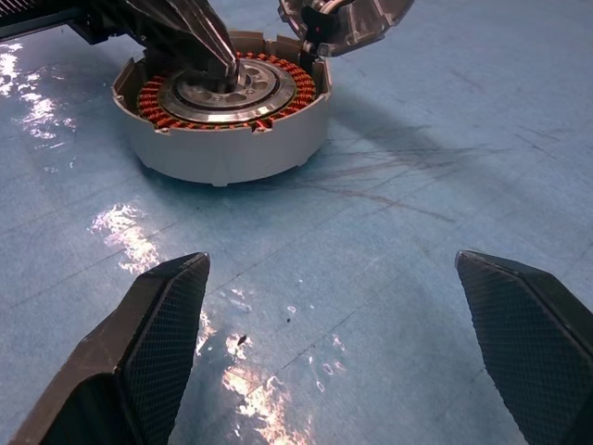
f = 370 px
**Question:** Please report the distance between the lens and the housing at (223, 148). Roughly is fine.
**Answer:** 14 centimetres, roughly.

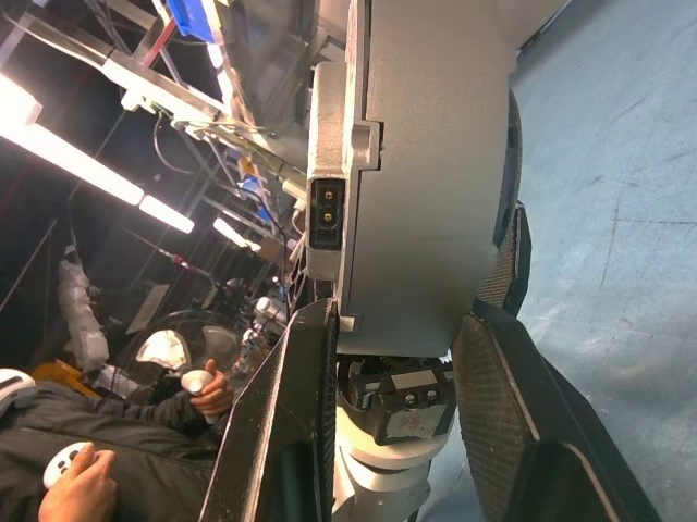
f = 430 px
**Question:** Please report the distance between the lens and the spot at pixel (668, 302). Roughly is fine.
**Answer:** 20 centimetres, roughly.

